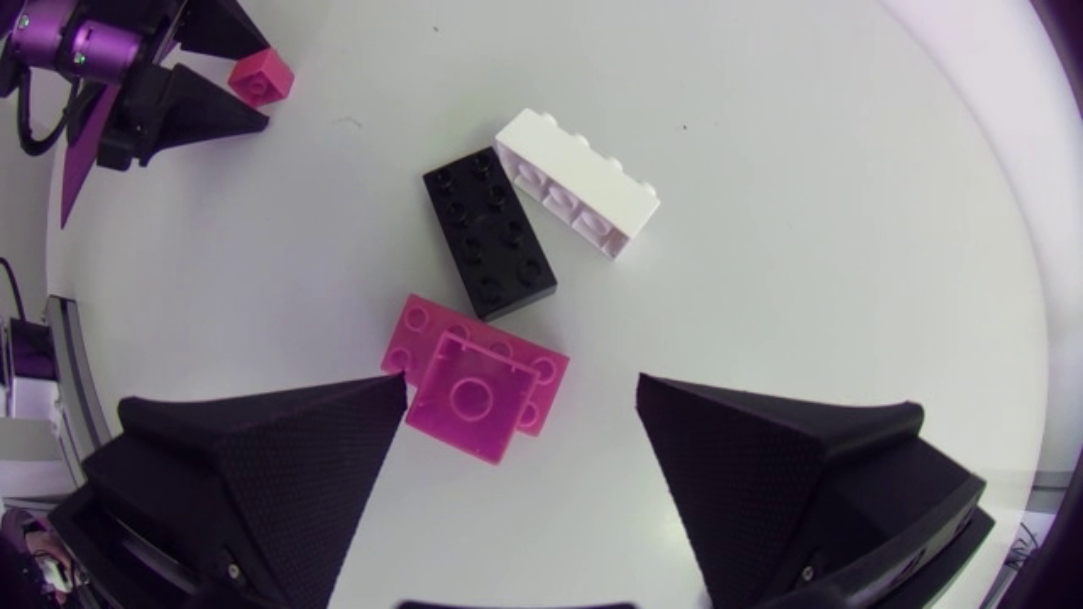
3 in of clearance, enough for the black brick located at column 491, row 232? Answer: Yes
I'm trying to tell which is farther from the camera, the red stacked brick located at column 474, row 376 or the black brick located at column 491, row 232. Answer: black brick
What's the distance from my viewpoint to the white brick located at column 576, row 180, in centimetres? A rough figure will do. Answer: 13
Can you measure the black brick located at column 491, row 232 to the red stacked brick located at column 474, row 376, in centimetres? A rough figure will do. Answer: 6
